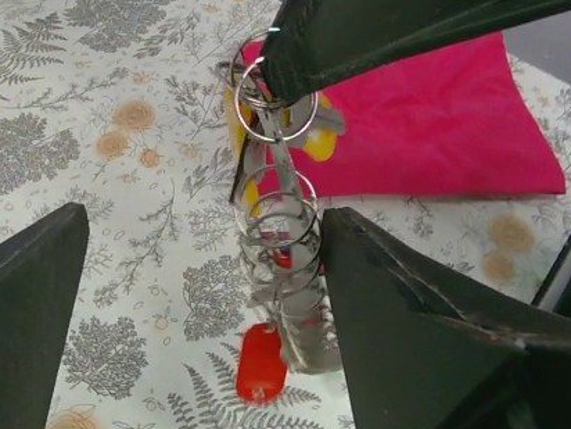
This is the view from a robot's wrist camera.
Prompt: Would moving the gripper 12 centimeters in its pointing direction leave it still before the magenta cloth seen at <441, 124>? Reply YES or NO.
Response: YES

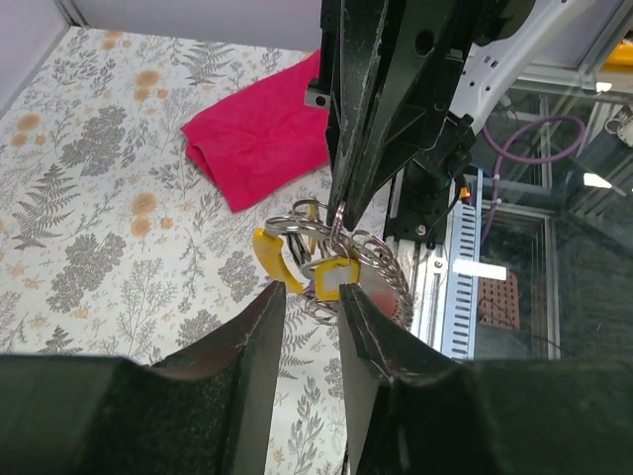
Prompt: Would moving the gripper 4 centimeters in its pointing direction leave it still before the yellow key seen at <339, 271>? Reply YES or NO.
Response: NO

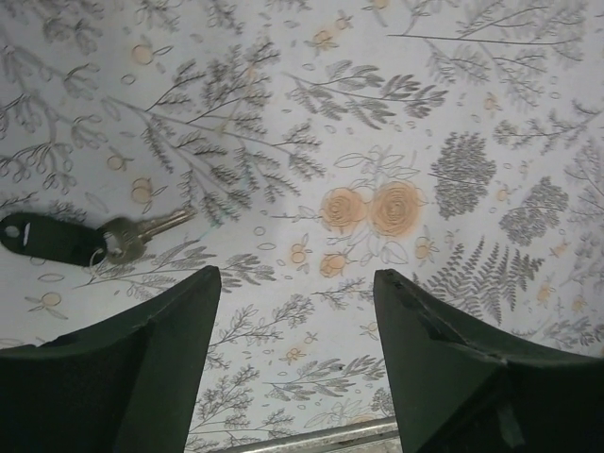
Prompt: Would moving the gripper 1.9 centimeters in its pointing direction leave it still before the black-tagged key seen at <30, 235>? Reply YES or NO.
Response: YES

